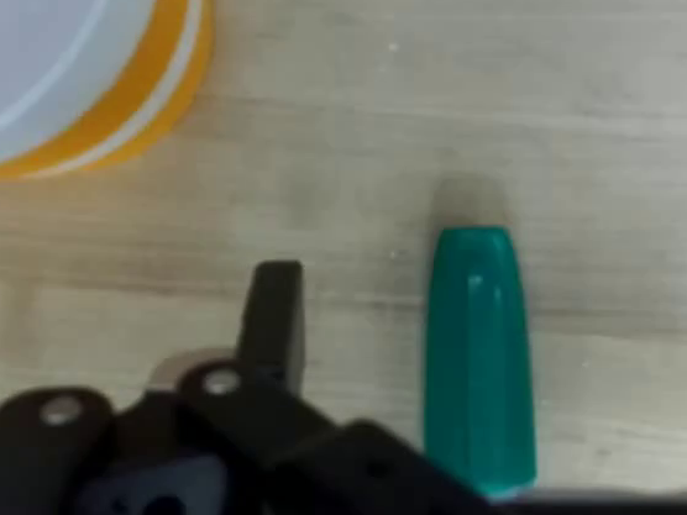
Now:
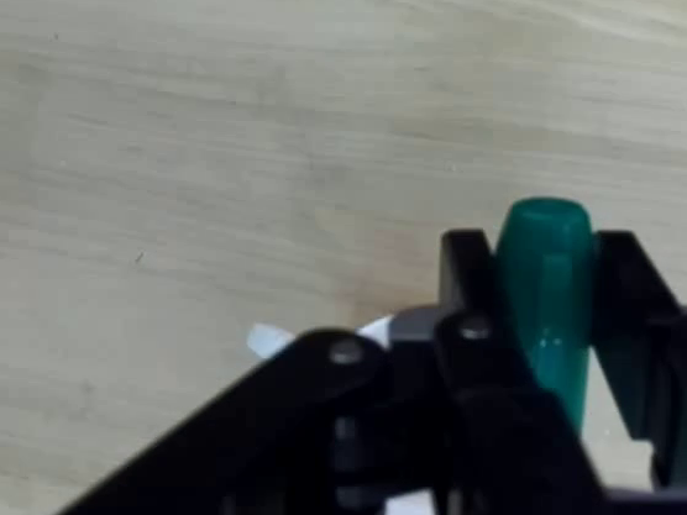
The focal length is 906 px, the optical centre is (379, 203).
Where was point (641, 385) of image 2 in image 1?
on the gripper
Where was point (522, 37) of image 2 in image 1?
out of view
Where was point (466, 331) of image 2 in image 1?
on the gripper
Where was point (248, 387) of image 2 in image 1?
on the gripper
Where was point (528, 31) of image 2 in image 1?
out of view
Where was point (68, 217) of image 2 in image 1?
out of view
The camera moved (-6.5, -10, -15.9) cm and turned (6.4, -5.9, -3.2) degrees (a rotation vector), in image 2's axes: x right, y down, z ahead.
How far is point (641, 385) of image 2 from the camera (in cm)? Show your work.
Match in image 1: it moves with the camera, so can't triangulate
Estimated depth ≈ 13.9 cm
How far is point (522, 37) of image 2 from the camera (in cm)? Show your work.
Match in image 1: out of view, so can't triangulate
Estimated depth ≈ 36.8 cm
